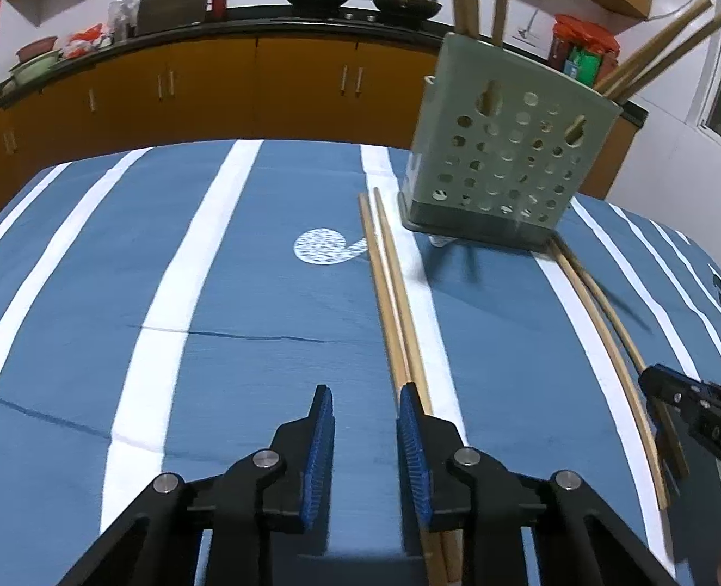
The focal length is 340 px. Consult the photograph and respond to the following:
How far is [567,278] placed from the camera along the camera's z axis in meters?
0.237

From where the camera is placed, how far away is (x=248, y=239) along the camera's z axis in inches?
8.32

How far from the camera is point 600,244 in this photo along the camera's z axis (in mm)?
300

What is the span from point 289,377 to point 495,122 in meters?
0.189

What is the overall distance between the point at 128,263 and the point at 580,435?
290mm

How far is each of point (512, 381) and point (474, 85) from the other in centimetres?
17.0

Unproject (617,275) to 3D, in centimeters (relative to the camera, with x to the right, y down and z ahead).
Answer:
(25.6, -2.2, 26.3)

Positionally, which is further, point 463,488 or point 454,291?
point 454,291

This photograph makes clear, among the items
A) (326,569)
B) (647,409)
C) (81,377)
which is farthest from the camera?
(647,409)

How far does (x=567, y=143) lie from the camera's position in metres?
0.184

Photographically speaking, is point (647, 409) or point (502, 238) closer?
point (647, 409)

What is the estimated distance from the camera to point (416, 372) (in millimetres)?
156

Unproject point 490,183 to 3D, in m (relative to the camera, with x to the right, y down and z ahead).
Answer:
(0.090, -0.078, 0.214)

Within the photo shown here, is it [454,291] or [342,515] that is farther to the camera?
[454,291]

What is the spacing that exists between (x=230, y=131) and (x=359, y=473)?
1.451 meters

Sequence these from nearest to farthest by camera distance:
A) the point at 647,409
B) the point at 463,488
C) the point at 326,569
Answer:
1. the point at 463,488
2. the point at 326,569
3. the point at 647,409

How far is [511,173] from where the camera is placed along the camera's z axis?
20.7cm

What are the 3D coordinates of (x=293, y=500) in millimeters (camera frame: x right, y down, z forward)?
(-15, 46, 64)

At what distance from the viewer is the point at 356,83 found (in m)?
1.147

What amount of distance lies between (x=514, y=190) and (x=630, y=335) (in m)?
0.150

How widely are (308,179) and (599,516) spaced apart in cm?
28.9

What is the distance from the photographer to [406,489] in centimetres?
11.8

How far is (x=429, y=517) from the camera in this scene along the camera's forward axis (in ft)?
0.203
